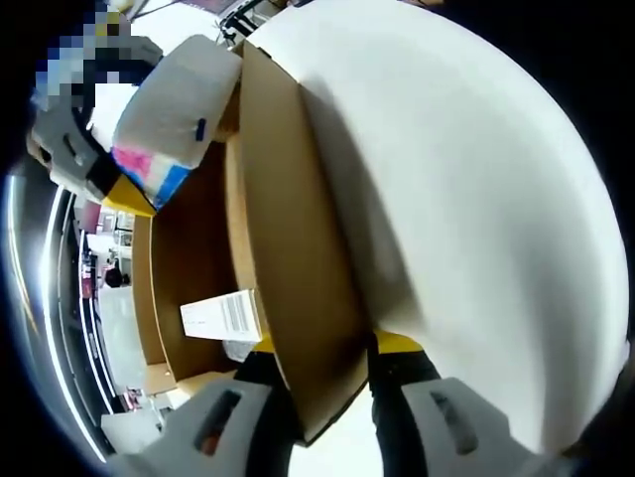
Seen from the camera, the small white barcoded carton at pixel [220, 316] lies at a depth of 11.2 cm.
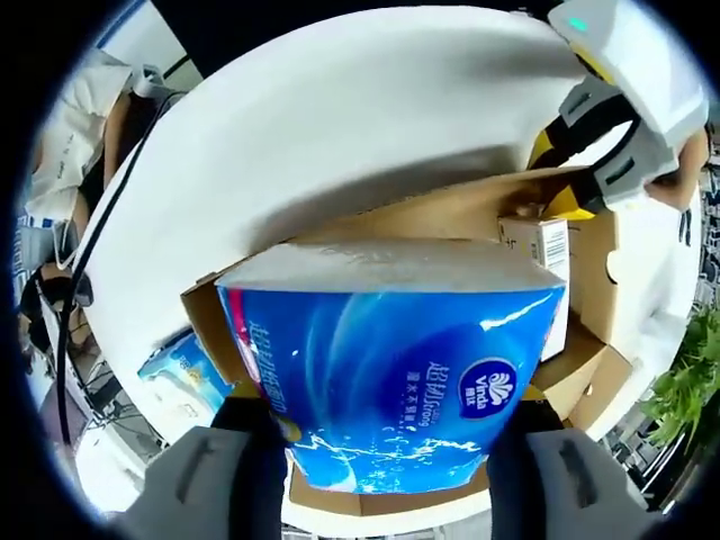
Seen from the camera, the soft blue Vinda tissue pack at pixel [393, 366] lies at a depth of 5.3 cm.
